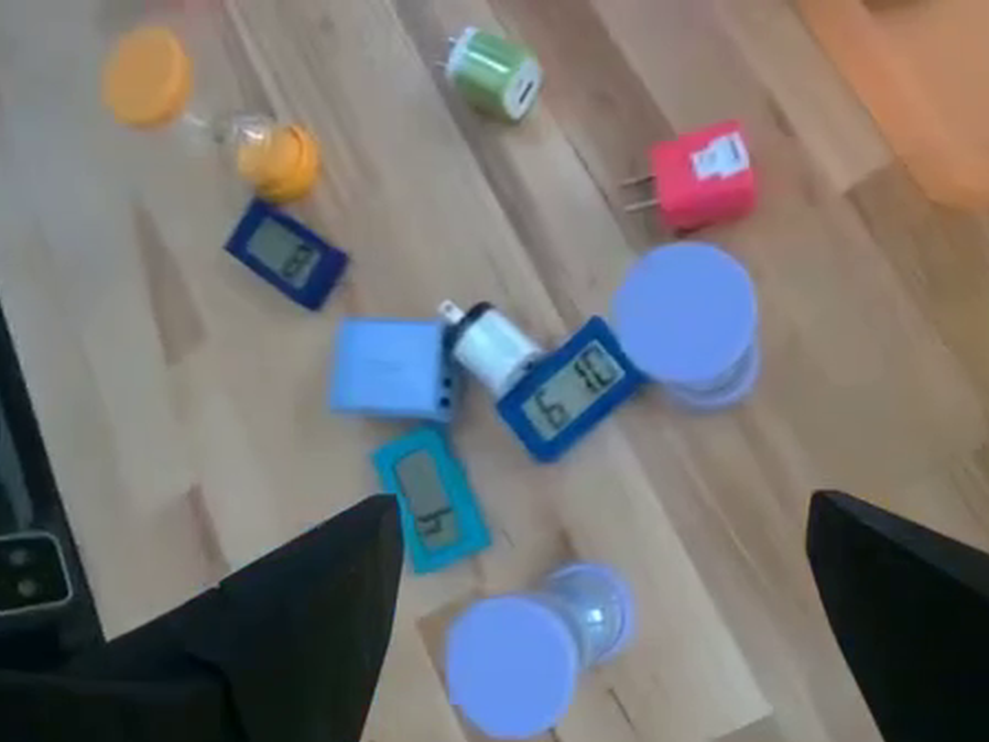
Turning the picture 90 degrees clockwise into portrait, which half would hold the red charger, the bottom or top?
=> Bottom.
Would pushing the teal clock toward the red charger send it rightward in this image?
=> Yes.
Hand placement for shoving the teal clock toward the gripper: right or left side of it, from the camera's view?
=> Left.
